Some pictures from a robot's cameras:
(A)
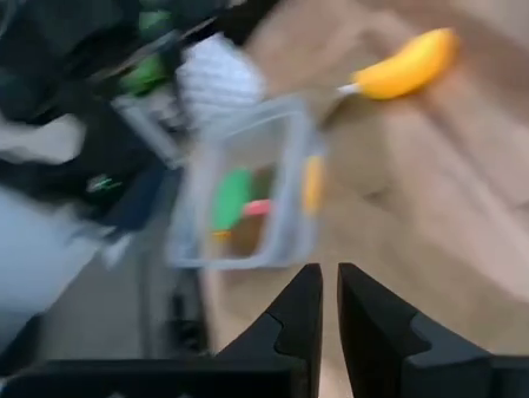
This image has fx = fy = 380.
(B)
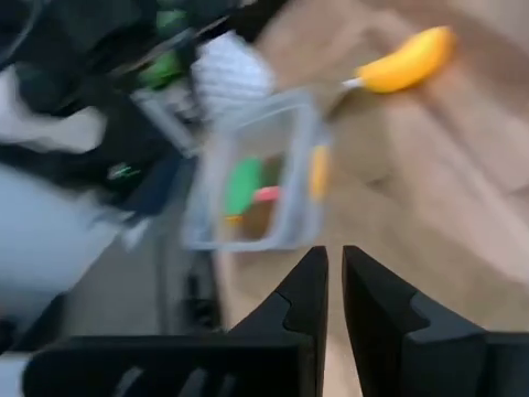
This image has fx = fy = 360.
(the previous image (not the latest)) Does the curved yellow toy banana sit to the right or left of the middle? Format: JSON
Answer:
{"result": "right"}
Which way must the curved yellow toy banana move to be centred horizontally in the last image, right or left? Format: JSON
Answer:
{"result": "left"}
